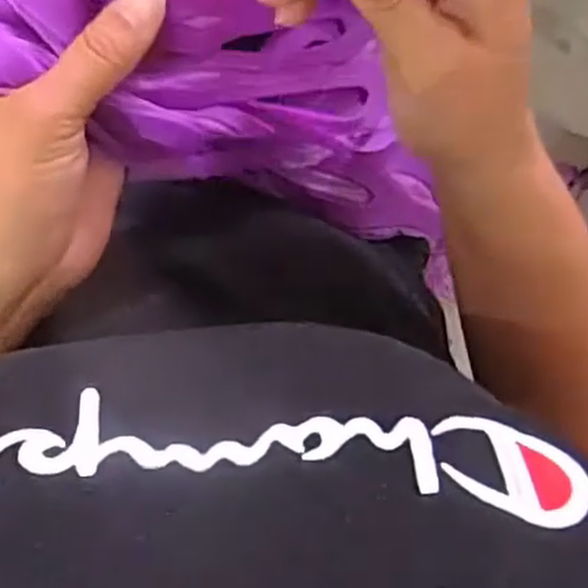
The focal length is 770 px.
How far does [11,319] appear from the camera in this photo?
11.17 inches

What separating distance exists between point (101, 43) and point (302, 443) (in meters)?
0.150

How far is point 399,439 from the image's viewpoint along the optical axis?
22.8 cm

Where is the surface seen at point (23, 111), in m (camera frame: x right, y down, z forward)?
(-0.092, -0.062, 0.252)

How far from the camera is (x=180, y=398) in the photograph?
0.265 m

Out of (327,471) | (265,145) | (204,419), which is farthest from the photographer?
(265,145)

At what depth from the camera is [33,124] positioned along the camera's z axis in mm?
251

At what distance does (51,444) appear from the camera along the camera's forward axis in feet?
0.682

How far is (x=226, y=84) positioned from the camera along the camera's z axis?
0.326m

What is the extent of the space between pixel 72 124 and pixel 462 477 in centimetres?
16.8

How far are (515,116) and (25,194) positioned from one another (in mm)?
177

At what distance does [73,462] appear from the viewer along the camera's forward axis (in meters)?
0.204

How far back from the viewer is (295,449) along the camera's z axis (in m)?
0.218

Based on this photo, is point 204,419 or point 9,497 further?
point 204,419

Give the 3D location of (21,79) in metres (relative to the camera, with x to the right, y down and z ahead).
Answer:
(-0.095, -0.075, 0.258)

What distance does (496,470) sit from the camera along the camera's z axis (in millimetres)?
228

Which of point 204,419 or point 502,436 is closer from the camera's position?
point 502,436

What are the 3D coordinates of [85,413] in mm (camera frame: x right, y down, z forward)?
(-60, 34, 217)

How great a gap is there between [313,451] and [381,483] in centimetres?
2.0

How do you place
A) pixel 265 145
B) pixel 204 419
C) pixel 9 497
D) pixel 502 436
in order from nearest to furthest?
pixel 9 497
pixel 502 436
pixel 204 419
pixel 265 145

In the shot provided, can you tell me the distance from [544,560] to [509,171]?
15.2 cm

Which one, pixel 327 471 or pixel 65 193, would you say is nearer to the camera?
pixel 327 471

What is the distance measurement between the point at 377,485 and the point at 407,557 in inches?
0.78
